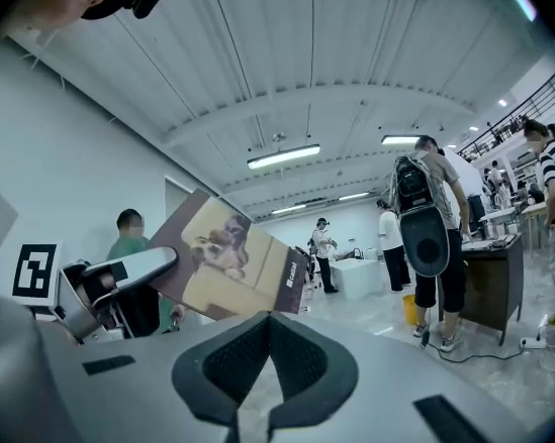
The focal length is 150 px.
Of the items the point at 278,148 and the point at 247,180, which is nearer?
the point at 278,148

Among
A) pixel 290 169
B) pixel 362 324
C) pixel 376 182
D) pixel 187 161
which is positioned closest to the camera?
pixel 362 324

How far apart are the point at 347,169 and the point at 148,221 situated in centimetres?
422.0

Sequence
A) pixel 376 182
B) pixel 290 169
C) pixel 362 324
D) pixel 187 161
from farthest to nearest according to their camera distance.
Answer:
1. pixel 376 182
2. pixel 290 169
3. pixel 187 161
4. pixel 362 324

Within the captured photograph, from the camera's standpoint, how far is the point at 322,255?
3120 mm

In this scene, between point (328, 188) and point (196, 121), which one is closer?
point (196, 121)

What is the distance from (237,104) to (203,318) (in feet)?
7.703

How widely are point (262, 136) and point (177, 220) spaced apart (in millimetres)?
2419

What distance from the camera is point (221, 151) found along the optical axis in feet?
7.542

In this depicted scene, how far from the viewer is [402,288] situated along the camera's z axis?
2038 millimetres

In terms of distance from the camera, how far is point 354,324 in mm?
1567

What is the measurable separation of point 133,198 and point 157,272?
179.4 cm

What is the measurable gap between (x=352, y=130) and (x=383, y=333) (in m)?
2.983

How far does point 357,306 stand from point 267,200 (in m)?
3.573

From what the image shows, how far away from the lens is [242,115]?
1.525m

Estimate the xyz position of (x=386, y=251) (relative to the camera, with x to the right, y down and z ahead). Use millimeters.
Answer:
(1833, 479, 2233)

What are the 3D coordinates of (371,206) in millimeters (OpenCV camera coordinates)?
(3237, -554, 4838)

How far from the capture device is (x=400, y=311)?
146.7cm

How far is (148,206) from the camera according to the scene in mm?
1410

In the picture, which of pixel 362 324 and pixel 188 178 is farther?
pixel 188 178

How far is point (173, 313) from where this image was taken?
30.85 inches

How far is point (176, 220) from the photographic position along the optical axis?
0.555ft

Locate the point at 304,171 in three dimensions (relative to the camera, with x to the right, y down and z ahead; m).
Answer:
(0.608, -1.122, 3.297)
